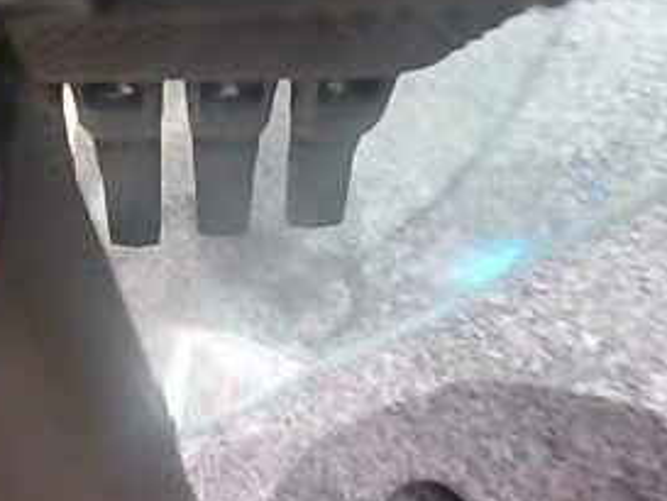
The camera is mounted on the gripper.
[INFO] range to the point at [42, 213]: 3 inches
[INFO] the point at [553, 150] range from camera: 23 inches
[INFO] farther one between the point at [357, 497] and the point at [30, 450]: the point at [357, 497]
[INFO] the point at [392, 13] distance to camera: 3 inches
